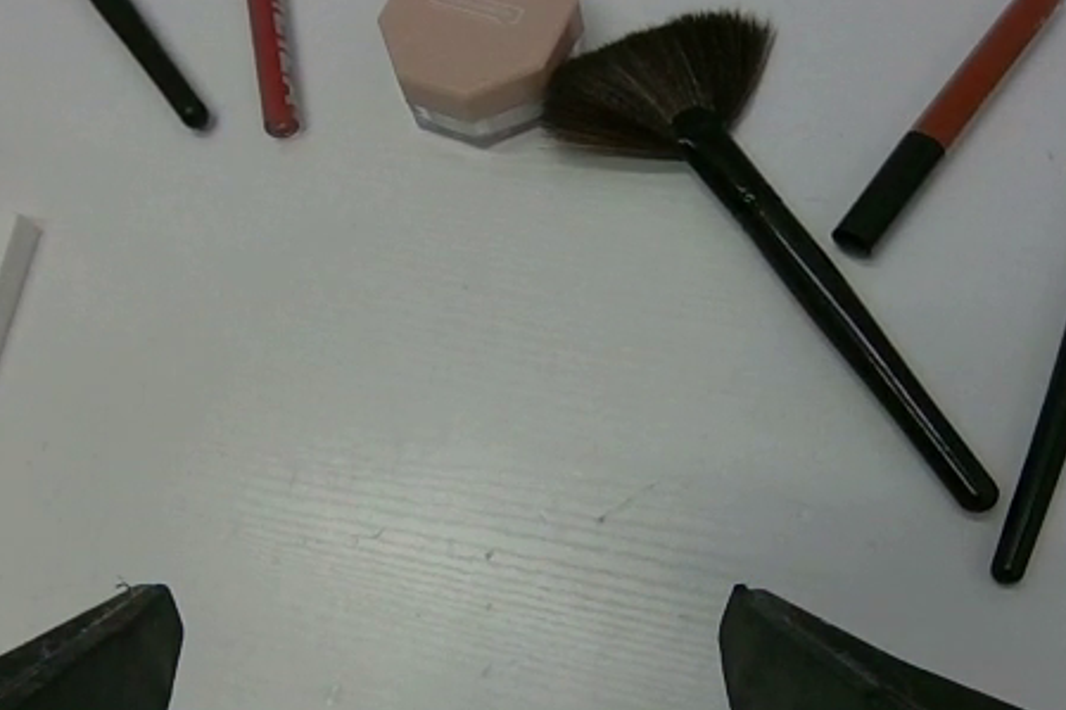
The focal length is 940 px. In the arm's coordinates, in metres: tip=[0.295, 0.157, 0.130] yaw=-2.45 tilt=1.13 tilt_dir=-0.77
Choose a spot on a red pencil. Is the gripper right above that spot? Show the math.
Red pencil: pixel (278, 105)
Spot straight below the gripper: (556, 663)
Gap right in the image ≈ -0.092 m
Gap up in the image ≈ 0.198 m
Image right, in the arm's axes = (cos(yaw), sin(yaw)) = (cos(-2.45), sin(-2.45)) = (-0.770, -0.638)
Image up, in the arm's axes = (-sin(yaw), cos(yaw)) = (0.638, -0.770)
Move = gap right × image right + gap up × image up = -0.092 × (-0.770, -0.638) + 0.198 × (0.638, -0.770) = (0.197, -0.094) m
Goal = tip + move = (0.295, 0.157) + (0.197, -0.094) = (0.492, 0.063) m
Length of the move = √(0.197² + (-0.094)²) = 0.218 m
Lined up (within 0.02 m)? 0.218 ≥ 0.02, so no
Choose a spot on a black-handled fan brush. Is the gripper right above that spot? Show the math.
Black-handled fan brush: pixel (658, 93)
Spot straight below the gripper: (556, 663)
Gap right in the image ≈ 0.040 m
Gap up in the image ≈ 0.176 m
Image right, in the arm's axes = (cos(yaw), sin(yaw)) = (cos(-2.45), sin(-2.45)) = (-0.770, -0.638)
Image up, in the arm's axes = (-sin(yaw), cos(yaw)) = (0.638, -0.770)
Move = gap right × image right + gap up × image up = 0.040 × (-0.770, -0.638) + 0.176 × (0.638, -0.770) = (0.081, -0.161) m
Goal = tip + move = (0.295, 0.157) + (0.081, -0.161) = (0.376, -0.004) m
Length of the move = √(0.081² + (-0.161)²) = 0.180 m
Lined up (within 0.02 m)? 0.180 ≥ 0.02, so no
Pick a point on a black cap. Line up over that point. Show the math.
Black cap: pixel (912, 160)
Spot straight below the gripper: (556, 663)
Gap right in the image ≈ 0.112 m
Gap up in the image ≈ 0.143 m
Image right, in the arm's axes = (cos(yaw), sin(yaw)) = (cos(-2.45), sin(-2.45)) = (-0.770, -0.638)
Image up, in the arm's axes = (-sin(yaw), cos(yaw)) = (0.638, -0.770)
Move = gap right × image right + gap up × image up = 0.112 × (-0.770, -0.638) + 0.143 × (0.638, -0.770) = (0.005, -0.182) m
Goal = tip + move = (0.295, 0.157) + (0.005, -0.182) = (0.300, -0.025) m
Length of the move = √(0.005² + (-0.182)²) = 0.182 m
Lined up before moving (within 0.02 m)? 0.182 ≥ 0.02, so no
